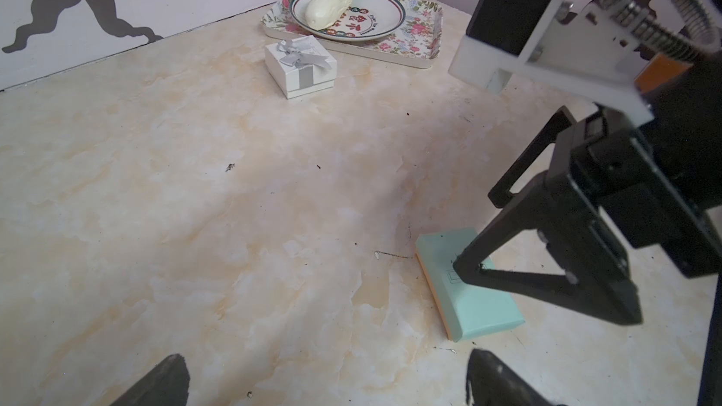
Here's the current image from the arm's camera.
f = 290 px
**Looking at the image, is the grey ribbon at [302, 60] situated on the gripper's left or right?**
Left.

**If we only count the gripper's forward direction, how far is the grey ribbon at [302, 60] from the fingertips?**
0.352 metres.

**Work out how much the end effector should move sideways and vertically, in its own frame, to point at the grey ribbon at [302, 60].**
Left: 0.029 metres and up: 0.074 metres.

